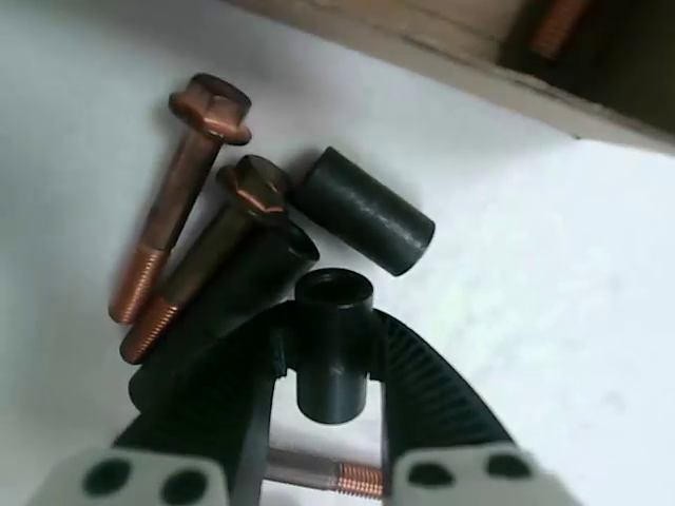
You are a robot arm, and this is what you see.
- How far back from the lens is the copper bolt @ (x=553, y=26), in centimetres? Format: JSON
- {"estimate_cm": 10.7}
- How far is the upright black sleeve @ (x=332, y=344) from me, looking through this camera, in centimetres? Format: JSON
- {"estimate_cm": 11.4}
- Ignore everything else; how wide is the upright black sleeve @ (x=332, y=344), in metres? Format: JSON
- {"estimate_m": 0.019}
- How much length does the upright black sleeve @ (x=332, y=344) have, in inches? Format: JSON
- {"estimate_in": 1.6}
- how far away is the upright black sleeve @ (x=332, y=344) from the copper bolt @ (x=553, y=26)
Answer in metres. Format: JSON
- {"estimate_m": 0.088}
